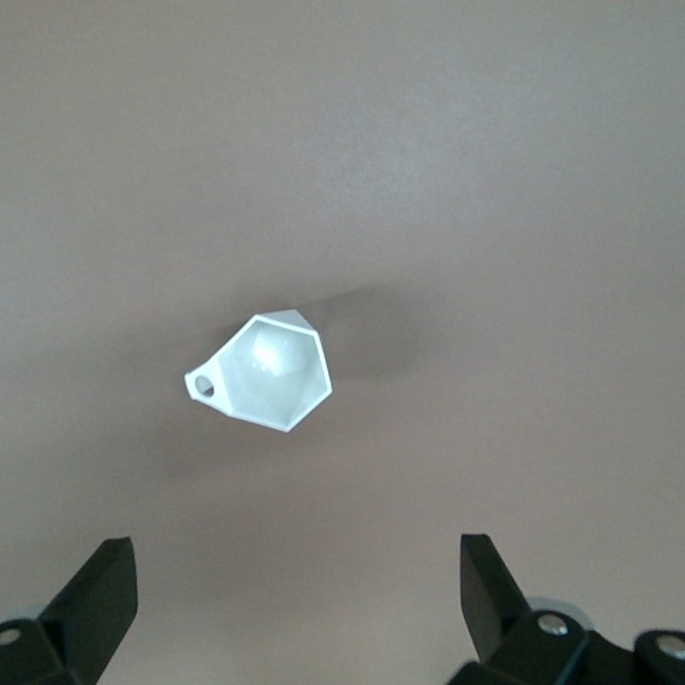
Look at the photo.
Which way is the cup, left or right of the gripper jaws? Left
